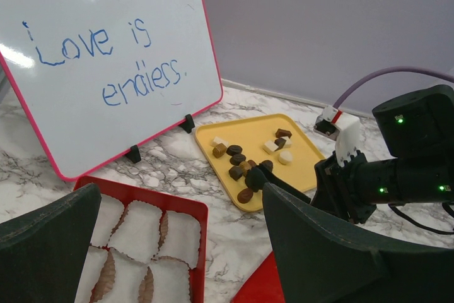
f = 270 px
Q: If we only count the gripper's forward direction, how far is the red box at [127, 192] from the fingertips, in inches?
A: Around 6 inches forward.
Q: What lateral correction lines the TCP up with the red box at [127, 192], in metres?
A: Estimate: 0.09 metres left.
